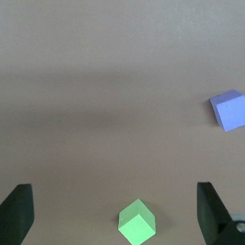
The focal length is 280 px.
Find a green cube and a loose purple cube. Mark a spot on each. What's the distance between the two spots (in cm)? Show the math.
Green cube: at (137, 223), depth ≈ 59.4 cm
Loose purple cube: at (231, 109), depth ≈ 54.8 cm
Gap across the image ≈ 30.9 cm
Depth gap = 59.4 − 54.8 = 4.6 cm
Distance = √(gap across the image² + depth gap²) = √(30.9² + 4.6²) = 31.2 cm
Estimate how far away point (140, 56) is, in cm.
59.9
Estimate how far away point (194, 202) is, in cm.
64.7
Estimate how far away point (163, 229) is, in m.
0.662
